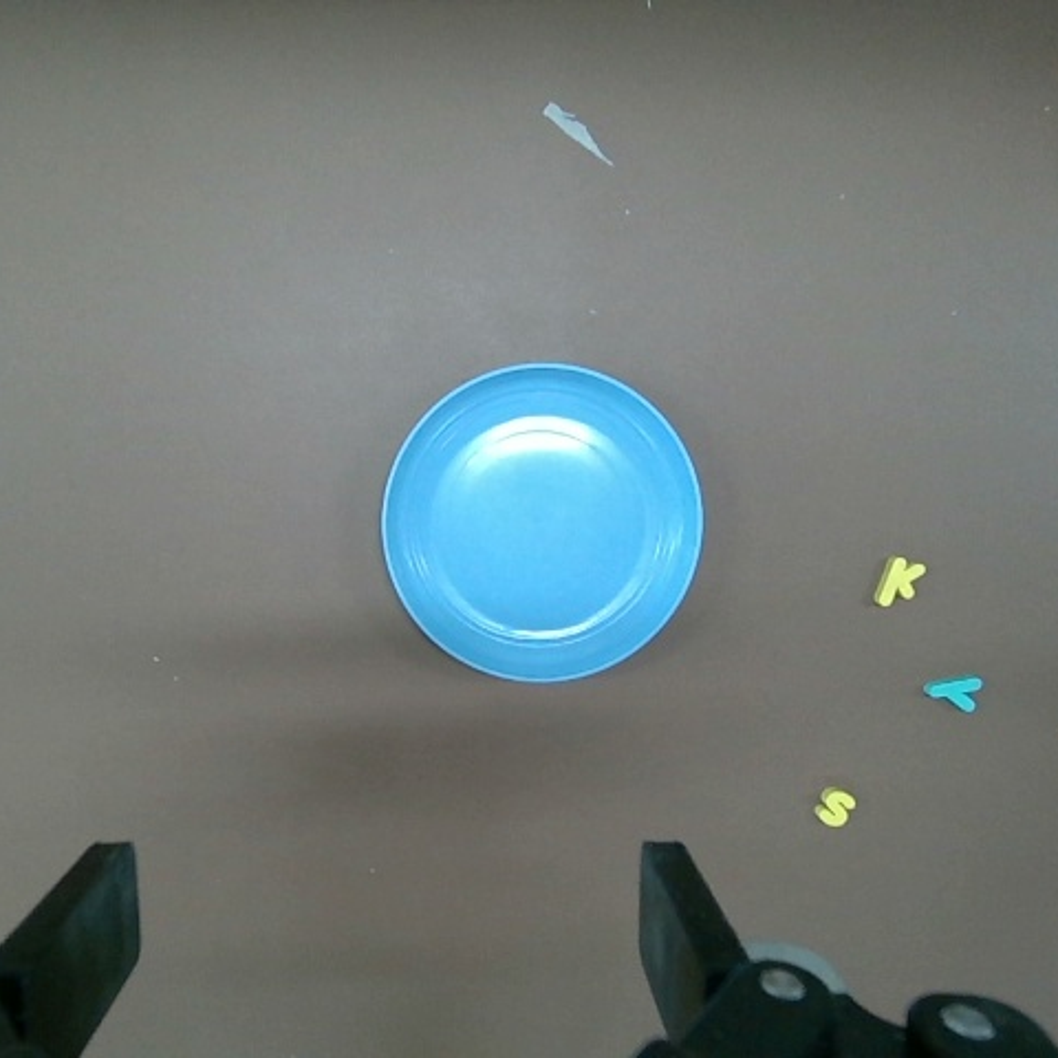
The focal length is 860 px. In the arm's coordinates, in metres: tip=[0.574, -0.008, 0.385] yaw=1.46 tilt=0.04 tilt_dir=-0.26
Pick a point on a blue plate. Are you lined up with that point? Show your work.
Blue plate: pixel (543, 508)
Spot straight below the gripper: (433, 561)
Error right in the picture ~ 0.071 m
Error up in the picture ~ 0.032 m
Picture right, in the arm's axes = (cos(yaw), sin(yaw)) = (cos(1.46), sin(1.46)) = (0.111, 0.994)
Picture up, in the arm's axes = (-sin(yaw), cos(yaw)) = (-0.994, 0.111)
Move = error right * picture right + error up * picture up = 0.071 * (0.111, 0.994) + 0.032 * (-0.994, 0.111) = (-0.024, 0.074) m
Goal = tip + move = (0.574, -0.008) + (-0.024, 0.074) = (0.550, 0.066) m
Length of the move = sqrt((-0.024)**2 + 0.074**2) = 0.078 m
Lined up (within 0.02 m)? 0.078 >= 0.02, so no
